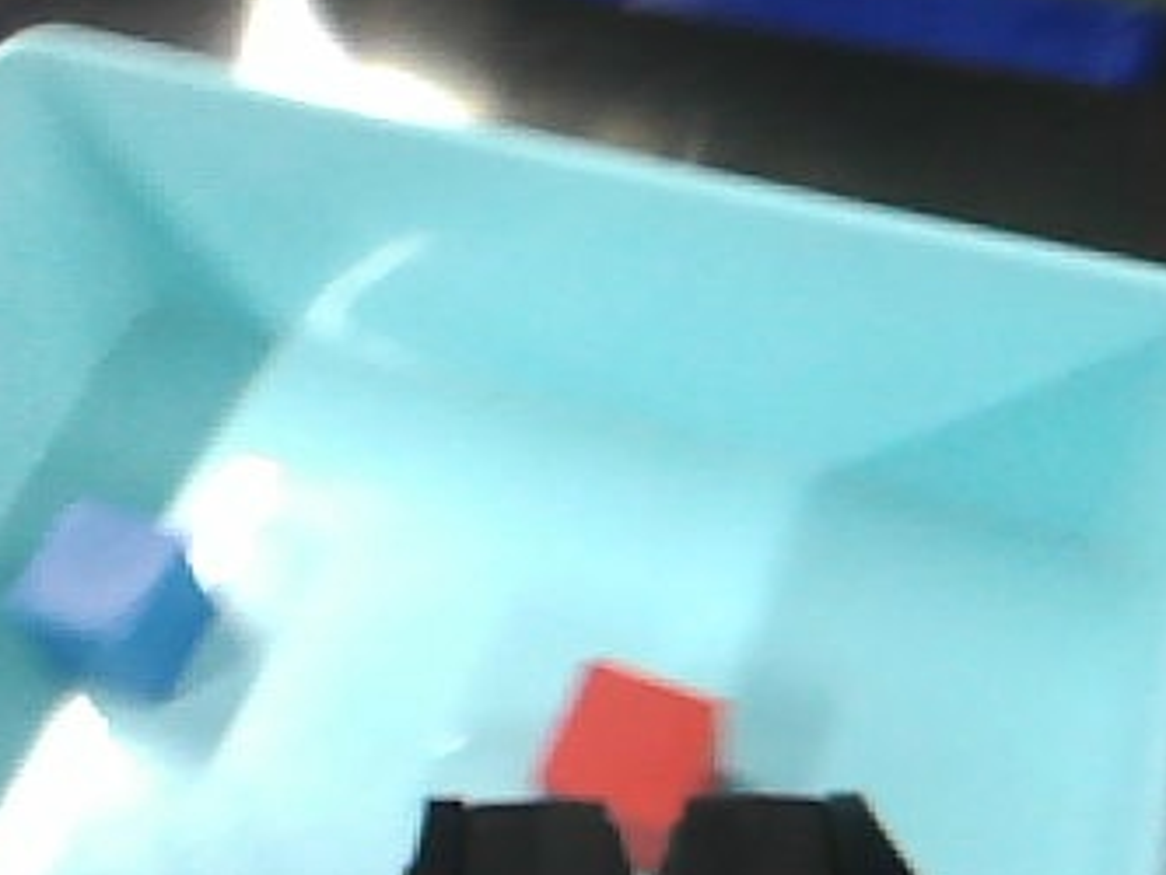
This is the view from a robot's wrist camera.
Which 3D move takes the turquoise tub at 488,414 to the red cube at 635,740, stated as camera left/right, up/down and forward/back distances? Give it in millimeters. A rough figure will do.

43mm to the right, 78mm down, 105mm back

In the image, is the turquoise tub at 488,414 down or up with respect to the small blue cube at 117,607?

Up

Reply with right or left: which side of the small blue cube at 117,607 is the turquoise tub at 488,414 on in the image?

Right

